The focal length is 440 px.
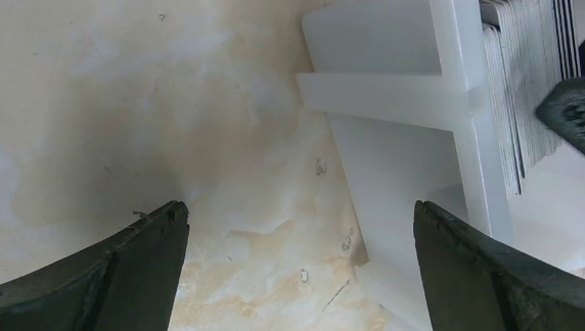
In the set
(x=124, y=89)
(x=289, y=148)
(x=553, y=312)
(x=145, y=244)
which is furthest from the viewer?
(x=289, y=148)

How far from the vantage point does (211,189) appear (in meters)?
0.16

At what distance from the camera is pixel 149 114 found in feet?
0.47

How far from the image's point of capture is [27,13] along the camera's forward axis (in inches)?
4.80

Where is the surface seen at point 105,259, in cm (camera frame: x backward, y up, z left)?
(-9.4, -2.0, 3.9)

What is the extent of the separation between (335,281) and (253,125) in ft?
0.27

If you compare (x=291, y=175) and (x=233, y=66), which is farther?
(x=291, y=175)

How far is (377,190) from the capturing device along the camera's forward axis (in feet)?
0.57

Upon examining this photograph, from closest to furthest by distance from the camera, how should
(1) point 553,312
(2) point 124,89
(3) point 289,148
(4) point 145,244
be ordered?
(1) point 553,312, (4) point 145,244, (2) point 124,89, (3) point 289,148

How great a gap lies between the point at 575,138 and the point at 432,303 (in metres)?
0.06

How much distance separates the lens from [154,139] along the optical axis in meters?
0.15

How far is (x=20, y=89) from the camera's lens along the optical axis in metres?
0.12

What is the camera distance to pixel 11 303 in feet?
0.21

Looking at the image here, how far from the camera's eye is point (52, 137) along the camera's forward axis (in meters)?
0.13

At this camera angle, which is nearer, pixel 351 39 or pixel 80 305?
pixel 80 305

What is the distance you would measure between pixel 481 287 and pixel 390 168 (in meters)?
0.07

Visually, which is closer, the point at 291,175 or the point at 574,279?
the point at 574,279

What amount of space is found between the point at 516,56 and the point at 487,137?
31mm

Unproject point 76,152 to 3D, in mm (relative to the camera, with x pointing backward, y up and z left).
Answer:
(-135, 4, 66)

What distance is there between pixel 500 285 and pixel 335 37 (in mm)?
94

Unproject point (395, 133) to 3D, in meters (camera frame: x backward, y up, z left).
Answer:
(-0.146, 0.011, -0.034)

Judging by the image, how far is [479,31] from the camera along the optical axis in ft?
0.33

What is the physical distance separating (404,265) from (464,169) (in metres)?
0.08
